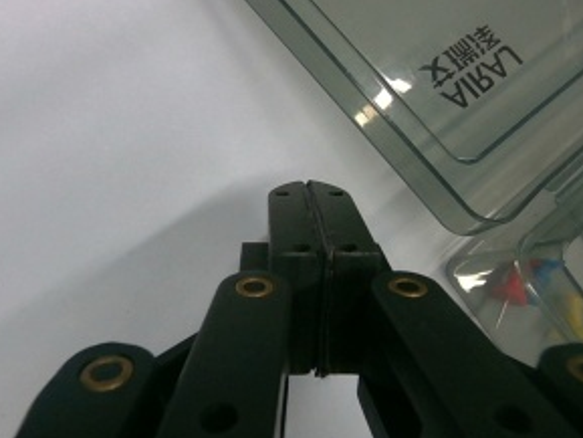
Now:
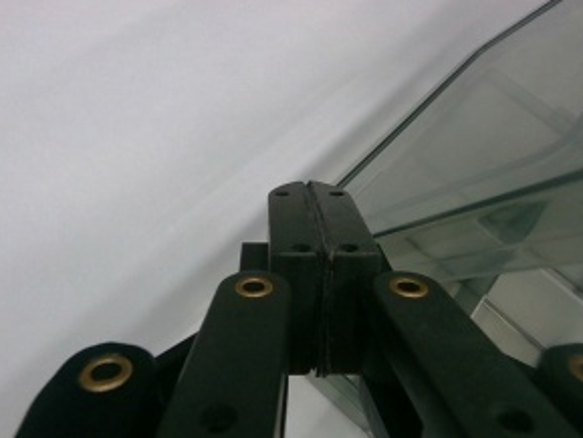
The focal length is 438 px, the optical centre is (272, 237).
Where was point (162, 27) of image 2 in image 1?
out of view
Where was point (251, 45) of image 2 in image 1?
out of view
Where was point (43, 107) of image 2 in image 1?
out of view
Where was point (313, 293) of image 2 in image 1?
on the gripper
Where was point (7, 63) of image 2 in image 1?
out of view
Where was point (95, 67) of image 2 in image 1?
out of view
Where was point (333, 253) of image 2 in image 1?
on the gripper
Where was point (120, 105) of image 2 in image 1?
out of view
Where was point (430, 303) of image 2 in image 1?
on the gripper
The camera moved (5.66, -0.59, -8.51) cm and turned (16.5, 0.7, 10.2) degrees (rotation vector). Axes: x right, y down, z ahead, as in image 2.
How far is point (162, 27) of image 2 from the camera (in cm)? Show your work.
Match in image 1: out of view, so can't triangulate
Depth by eye ≈ 27.3 cm
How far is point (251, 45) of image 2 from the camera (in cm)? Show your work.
Match in image 1: out of view, so can't triangulate
Depth by eye ≈ 28.0 cm
